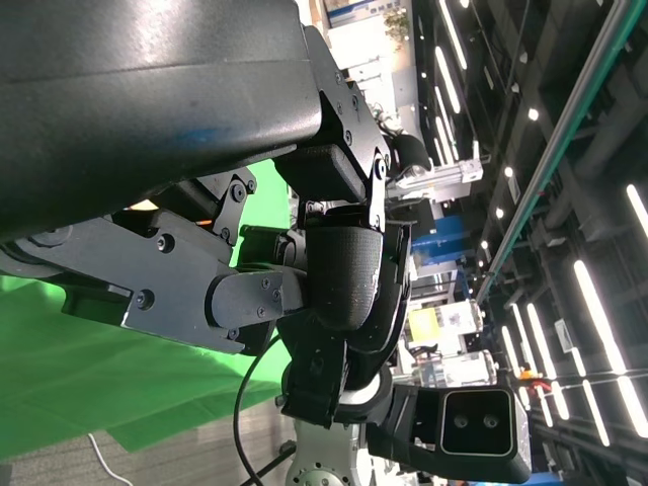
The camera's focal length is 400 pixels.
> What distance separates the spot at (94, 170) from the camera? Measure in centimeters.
~6.9 centimeters
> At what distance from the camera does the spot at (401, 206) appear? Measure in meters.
~2.723 meters
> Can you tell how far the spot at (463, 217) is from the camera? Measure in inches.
~206.1 inches
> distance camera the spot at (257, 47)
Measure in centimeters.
~9.6 centimeters
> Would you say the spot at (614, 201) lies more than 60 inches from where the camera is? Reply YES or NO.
YES
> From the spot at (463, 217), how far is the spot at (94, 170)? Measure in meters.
~5.478 meters
